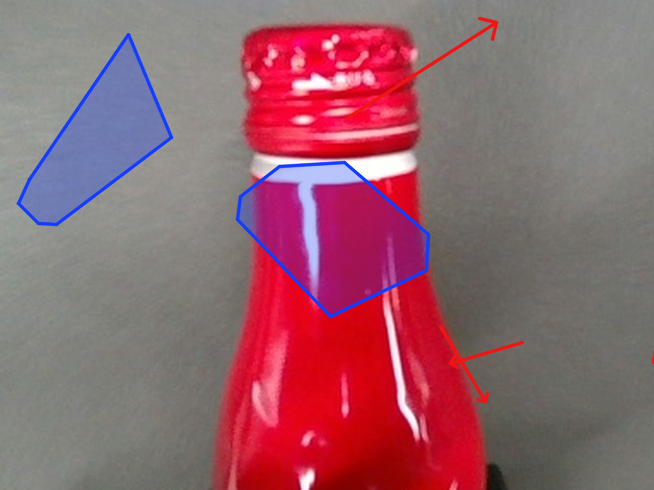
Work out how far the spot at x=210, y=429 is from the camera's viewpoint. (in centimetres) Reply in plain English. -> In camera coordinates, the spot at x=210, y=429 has a depth of 16.6 centimeters.
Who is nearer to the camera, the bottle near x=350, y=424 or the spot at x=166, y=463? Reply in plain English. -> Of the spot at x=166, y=463 and the bottle near x=350, y=424, the one nearer the lens is the bottle near x=350, y=424.
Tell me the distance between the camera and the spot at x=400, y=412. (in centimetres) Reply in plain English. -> The estimated depth of the spot at x=400, y=412 from the camera is 10.3 centimeters.
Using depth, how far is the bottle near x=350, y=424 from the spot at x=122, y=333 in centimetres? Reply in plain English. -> distance from the bottle near x=350, y=424 to the spot at x=122, y=333 is roughly 7.8 centimeters
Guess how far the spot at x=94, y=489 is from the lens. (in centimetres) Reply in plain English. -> The distance between the lens and the spot at x=94, y=489 is 17.1 centimeters.
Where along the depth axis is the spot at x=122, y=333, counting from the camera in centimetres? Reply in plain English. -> The range from the camera to the spot at x=122, y=333 is 16.0 centimeters.
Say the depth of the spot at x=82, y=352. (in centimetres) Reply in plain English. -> The photo places the spot at x=82, y=352 at a depth of 16.2 centimeters.
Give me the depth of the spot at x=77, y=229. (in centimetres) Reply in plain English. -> The camera sees the spot at x=77, y=229 at a depth of 15.5 centimeters.
